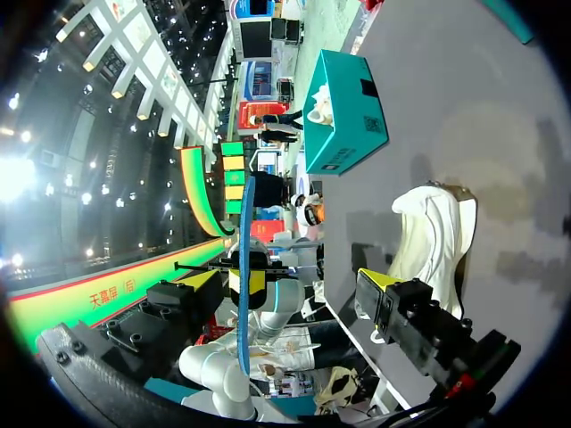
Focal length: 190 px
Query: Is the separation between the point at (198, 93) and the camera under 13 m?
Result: yes
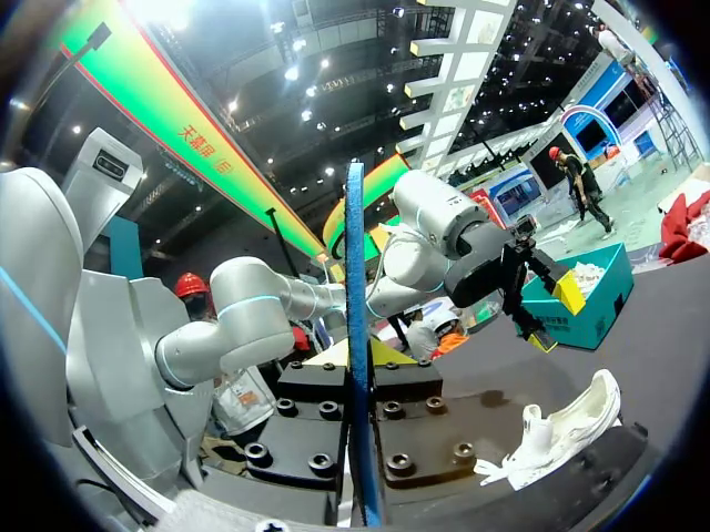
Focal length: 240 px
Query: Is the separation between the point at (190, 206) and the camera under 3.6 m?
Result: no
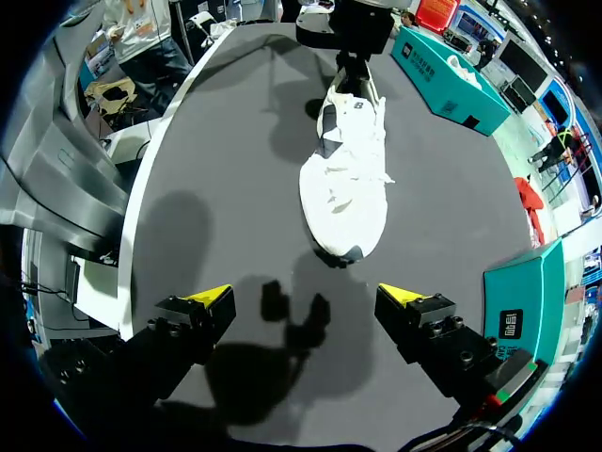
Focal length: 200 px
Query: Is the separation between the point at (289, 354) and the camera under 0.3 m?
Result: yes
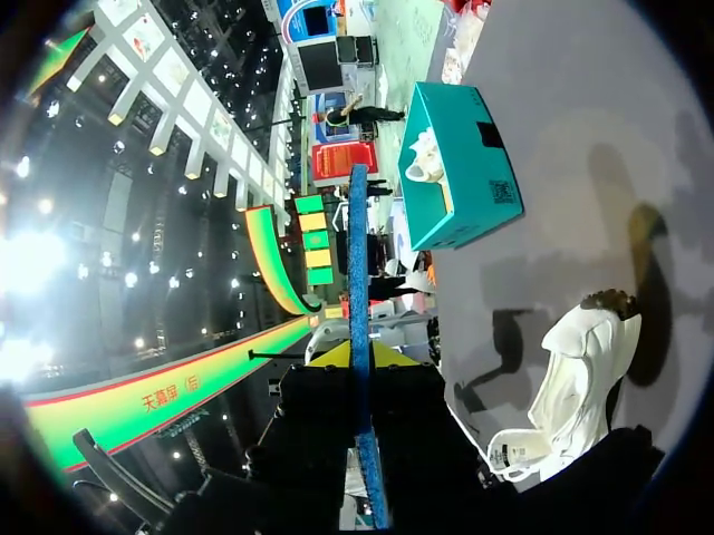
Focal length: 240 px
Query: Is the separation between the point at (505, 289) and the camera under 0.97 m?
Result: yes
